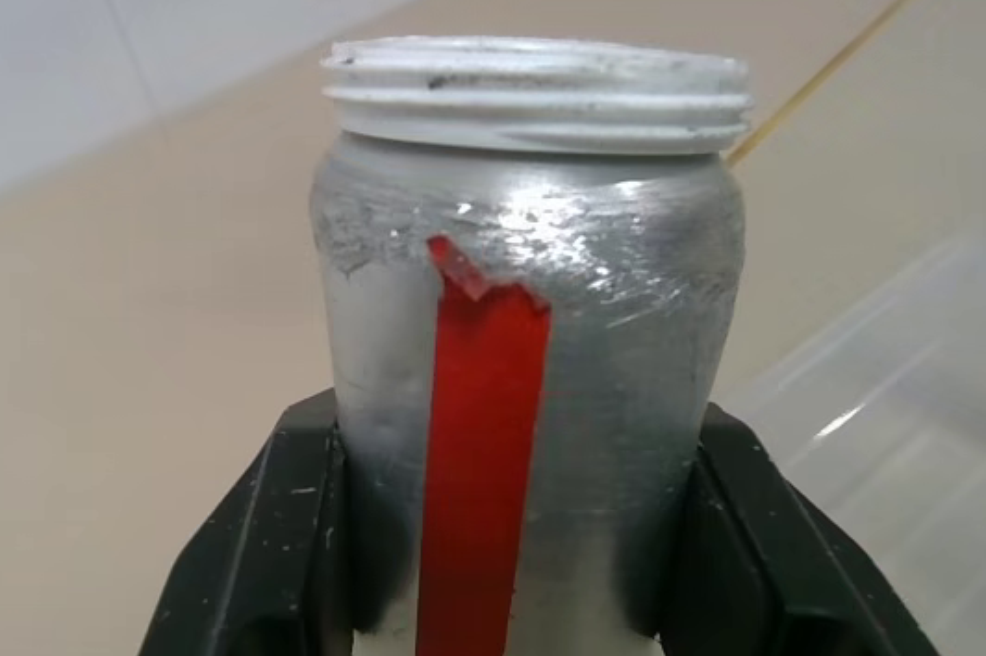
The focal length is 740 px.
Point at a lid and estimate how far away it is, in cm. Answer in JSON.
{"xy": [516, 93], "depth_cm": 5.9}
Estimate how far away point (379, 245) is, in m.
0.064
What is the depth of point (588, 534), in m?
0.068
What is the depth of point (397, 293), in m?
0.064
